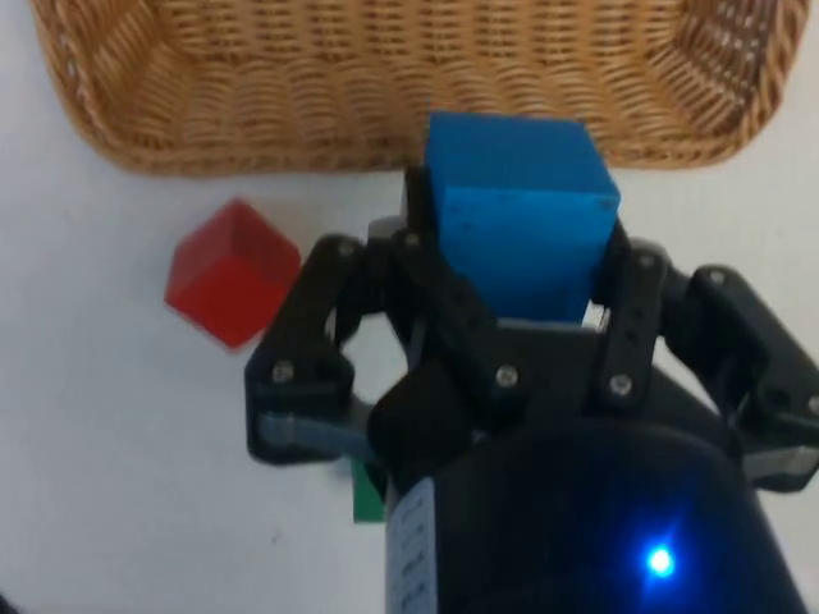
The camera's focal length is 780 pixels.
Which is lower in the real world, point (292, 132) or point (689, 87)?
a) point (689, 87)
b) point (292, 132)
a
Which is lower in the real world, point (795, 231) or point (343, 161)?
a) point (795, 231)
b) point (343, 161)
a
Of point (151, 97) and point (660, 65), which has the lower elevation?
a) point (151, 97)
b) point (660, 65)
b
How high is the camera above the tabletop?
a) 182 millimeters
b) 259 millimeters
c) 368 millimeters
c
